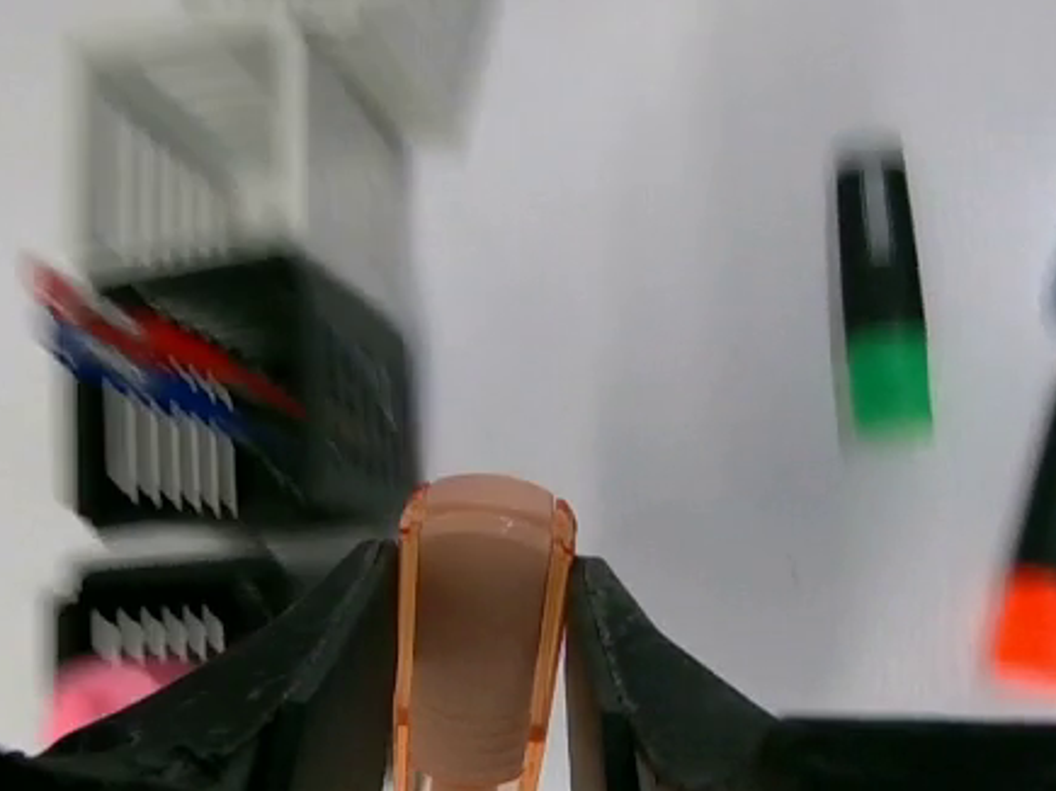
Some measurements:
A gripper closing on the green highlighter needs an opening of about one inch.
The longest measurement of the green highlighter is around four inches.
